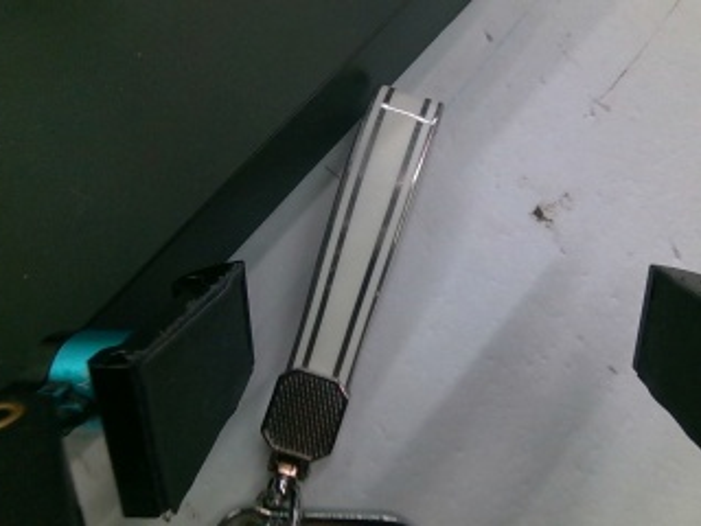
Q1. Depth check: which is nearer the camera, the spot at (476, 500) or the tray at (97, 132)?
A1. spot at (476, 500)

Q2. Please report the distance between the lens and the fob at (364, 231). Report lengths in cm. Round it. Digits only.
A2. 11

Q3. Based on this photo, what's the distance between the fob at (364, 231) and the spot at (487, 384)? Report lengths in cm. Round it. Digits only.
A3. 5

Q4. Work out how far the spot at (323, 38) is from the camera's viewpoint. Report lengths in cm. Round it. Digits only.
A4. 14

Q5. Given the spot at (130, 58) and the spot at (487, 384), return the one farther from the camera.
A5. spot at (130, 58)

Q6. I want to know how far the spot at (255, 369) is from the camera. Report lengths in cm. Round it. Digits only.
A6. 12

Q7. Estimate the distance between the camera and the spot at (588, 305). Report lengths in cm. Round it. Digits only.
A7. 12

